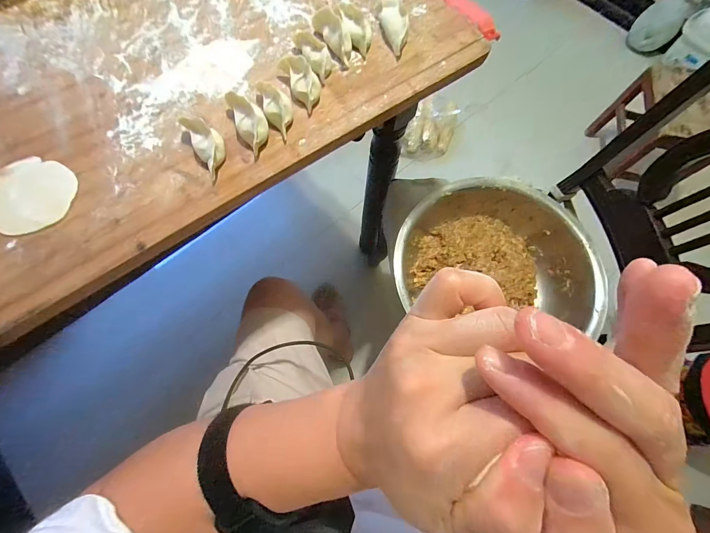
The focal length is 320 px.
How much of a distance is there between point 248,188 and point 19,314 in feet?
0.676

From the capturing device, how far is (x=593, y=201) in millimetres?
650

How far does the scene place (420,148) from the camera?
1.224 metres

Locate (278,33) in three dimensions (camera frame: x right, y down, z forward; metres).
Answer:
(-0.089, -0.272, 0.375)

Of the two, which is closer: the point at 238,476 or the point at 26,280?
the point at 238,476

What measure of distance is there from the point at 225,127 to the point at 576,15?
6.575 ft

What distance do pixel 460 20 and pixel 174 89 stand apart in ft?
1.133

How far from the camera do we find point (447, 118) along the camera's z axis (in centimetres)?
119.1

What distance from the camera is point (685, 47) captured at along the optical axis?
136.0 cm

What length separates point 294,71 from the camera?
0.333 m

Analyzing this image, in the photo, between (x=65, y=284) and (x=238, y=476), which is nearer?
(x=238, y=476)

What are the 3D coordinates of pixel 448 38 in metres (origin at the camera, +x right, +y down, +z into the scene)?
(0.112, -0.273, 0.385)

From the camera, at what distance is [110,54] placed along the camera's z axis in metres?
0.353

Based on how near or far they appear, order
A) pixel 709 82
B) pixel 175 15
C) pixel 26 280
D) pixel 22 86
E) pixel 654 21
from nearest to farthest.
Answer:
pixel 26 280, pixel 22 86, pixel 175 15, pixel 709 82, pixel 654 21

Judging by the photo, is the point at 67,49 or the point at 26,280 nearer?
the point at 26,280

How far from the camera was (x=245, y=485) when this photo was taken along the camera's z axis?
189mm

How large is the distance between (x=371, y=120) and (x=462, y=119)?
1192 mm

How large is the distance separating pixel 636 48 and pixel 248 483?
2163 millimetres

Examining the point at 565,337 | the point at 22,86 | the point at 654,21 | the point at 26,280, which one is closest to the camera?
the point at 565,337

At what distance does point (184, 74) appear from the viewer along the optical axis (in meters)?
0.347

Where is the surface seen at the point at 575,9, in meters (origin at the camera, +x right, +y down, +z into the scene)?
(1.046, -1.217, 1.523)

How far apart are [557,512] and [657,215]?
66.6cm

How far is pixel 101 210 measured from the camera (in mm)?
291
